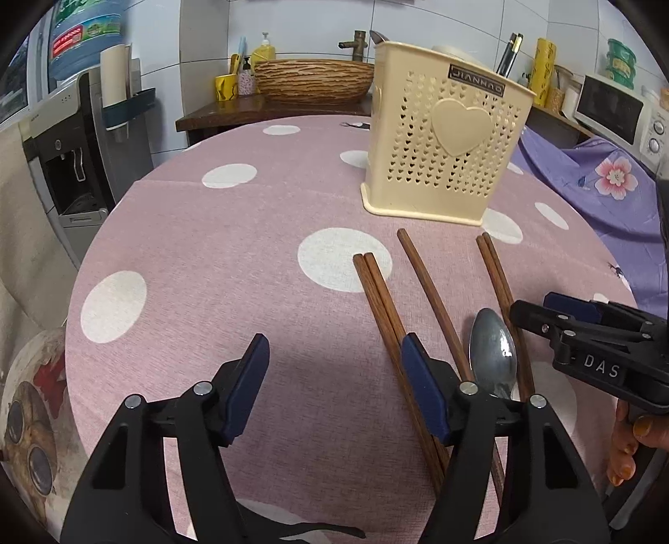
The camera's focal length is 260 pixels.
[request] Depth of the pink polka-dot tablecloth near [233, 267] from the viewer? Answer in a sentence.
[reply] It's 6.9 inches away.
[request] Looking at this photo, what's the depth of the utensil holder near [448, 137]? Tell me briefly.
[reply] Close to 6.9 inches.
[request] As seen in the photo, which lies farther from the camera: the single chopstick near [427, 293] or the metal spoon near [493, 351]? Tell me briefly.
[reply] The single chopstick.
